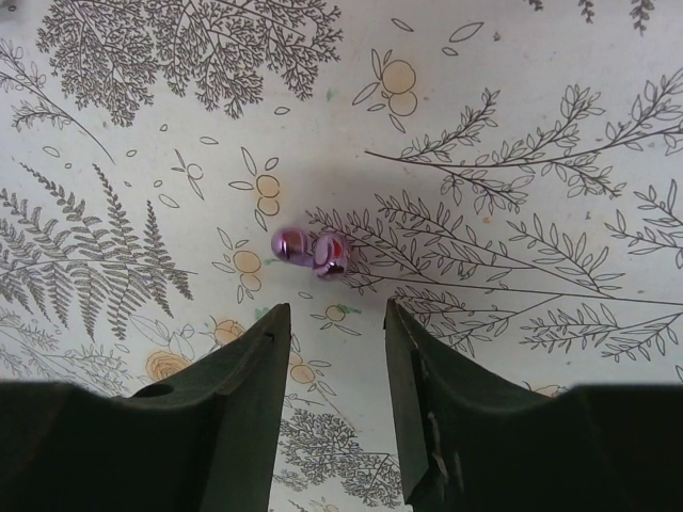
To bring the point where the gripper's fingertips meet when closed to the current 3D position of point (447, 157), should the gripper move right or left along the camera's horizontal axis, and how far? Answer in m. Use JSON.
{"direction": "right", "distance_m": 0.035}

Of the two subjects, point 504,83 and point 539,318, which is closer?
point 504,83

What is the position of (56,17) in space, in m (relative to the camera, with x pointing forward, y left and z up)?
(0.152, 0.104, 0.089)

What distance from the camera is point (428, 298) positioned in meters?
0.16

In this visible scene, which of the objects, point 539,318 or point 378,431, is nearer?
point 539,318

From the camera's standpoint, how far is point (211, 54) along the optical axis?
5.53 inches

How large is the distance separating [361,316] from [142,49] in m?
0.13

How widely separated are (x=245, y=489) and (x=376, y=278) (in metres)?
0.09

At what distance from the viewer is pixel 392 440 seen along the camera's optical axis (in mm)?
200

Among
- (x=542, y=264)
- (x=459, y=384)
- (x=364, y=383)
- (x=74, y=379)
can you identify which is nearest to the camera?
(x=459, y=384)

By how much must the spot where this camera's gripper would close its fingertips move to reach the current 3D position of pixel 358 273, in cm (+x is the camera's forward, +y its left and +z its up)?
(1.4, -0.8, 1.4)

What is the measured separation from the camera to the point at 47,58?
0.527 ft

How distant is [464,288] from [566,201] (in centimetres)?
4.5

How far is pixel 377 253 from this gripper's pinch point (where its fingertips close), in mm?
27

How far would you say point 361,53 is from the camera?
0.13m

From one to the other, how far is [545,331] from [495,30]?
3.96 inches

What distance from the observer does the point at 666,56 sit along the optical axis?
0.10 metres

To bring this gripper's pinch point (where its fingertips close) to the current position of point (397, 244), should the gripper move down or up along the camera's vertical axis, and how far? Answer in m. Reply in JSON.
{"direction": "up", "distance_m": 0.025}

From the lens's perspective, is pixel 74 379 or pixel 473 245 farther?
pixel 74 379

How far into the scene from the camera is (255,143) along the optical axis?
5.93 inches

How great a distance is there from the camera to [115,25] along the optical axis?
14.6cm

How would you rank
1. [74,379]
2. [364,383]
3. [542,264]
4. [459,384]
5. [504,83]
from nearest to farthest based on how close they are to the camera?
[459,384]
[504,83]
[542,264]
[364,383]
[74,379]

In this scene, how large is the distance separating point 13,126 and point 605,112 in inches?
8.96

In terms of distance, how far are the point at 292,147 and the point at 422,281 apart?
0.07 meters

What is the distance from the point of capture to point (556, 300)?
14.4 cm

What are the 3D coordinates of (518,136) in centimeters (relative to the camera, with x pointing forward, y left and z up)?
(12.4, -5.2, 3.7)

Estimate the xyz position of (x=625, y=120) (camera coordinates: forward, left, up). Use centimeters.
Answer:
(11.4, -7.8, 3.9)
